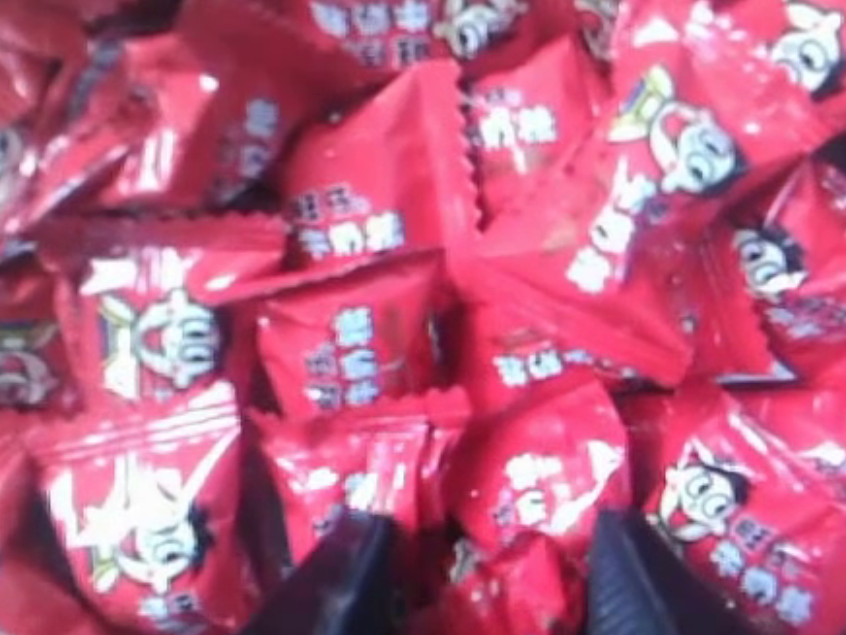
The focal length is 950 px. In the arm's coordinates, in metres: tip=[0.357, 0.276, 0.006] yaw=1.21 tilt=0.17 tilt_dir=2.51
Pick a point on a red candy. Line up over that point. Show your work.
Red candy: at (142, 482)
Where the gripper would land: (490, 577)
Error right in the picture ≈ -0.044 m
Error up in the picture ≈ 0.011 m
Picture right, in the arm's axes = (cos(yaw), sin(yaw)) = (cos(1.21), sin(1.21)) = (0.353, 0.936)
Picture up, in the arm's axes = (-sin(yaw), cos(yaw)) = (-0.936, 0.353)
Move = error right * picture right + error up * picture up = -0.044 * (0.353, 0.936) + 0.011 * (-0.936, 0.353) = (-0.026, -0.037) m
Target = tip + move = (0.357, 0.276) + (-0.026, -0.037) = (0.331, 0.239) m
Length of the move = sqrt((-0.026)^2 + (-0.037)^2) = 0.045 m
Lined up already (within 0.02 m)? 0.045 >= 0.02, so no
